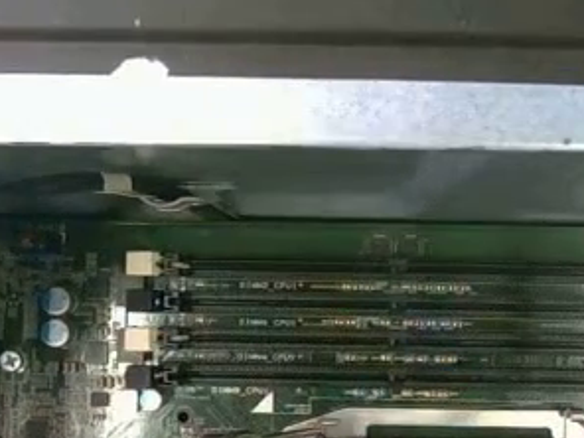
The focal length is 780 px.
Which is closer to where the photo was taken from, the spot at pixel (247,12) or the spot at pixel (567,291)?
The spot at pixel (247,12)
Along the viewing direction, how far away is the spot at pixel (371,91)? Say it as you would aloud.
Three inches
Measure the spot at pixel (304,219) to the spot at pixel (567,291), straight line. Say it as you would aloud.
Three inches
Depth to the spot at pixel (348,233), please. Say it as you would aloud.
Nine inches
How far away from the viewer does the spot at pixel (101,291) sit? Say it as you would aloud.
Nine inches
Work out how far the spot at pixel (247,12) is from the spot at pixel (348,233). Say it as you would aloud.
Six inches
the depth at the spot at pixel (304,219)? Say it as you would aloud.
Nine inches
